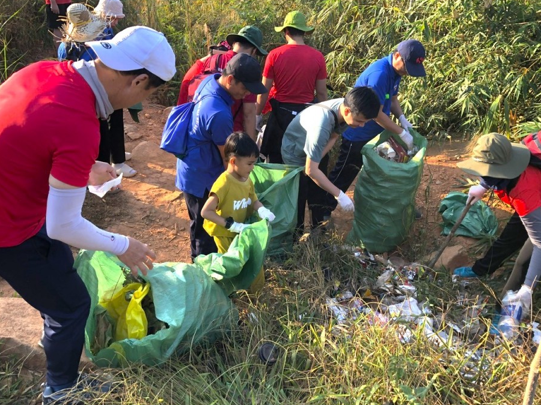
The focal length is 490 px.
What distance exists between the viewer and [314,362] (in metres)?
2.18

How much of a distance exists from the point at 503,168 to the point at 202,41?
15.7ft

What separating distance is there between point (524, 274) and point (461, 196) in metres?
1.09

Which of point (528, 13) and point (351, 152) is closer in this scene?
point (351, 152)

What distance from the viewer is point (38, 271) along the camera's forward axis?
181 cm

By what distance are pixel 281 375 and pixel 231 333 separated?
37 centimetres

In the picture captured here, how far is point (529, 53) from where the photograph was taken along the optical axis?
14.8 ft

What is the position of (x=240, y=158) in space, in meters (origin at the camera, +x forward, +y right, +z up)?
(2.57, -0.16, 0.23)

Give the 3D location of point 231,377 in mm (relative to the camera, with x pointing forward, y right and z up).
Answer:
(2186, -171, -772)

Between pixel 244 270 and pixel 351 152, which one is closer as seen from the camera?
pixel 244 270

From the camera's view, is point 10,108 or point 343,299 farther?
point 343,299

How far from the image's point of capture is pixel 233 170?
8.67 feet

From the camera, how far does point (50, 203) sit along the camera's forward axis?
153cm

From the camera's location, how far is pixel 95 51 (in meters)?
1.56

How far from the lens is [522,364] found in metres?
2.10

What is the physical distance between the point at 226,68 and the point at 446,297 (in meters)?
1.80

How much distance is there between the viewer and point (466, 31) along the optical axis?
15.3ft

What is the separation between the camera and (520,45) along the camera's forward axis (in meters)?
4.37

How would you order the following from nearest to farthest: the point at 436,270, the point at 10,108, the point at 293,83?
the point at 10,108 < the point at 436,270 < the point at 293,83

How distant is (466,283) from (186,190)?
1.83 m

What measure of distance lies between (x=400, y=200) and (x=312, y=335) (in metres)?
1.32

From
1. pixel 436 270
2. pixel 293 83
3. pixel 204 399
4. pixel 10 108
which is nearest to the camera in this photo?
pixel 10 108

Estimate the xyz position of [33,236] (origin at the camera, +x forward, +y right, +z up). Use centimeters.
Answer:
(180, -87, -13)
